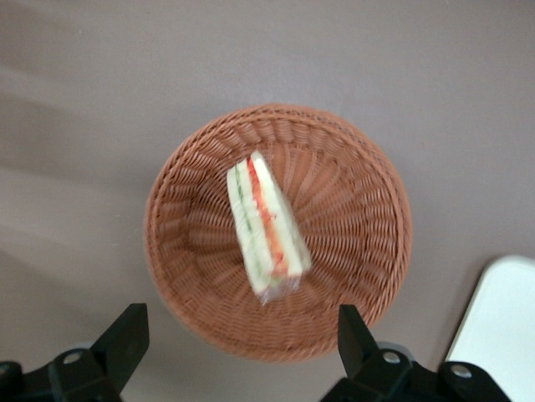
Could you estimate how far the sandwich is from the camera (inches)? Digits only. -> 12.1
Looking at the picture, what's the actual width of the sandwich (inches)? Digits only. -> 2.3
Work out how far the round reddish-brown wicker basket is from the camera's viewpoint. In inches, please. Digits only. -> 15.7
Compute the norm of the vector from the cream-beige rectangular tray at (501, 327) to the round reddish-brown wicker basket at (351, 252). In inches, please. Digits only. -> 9.2
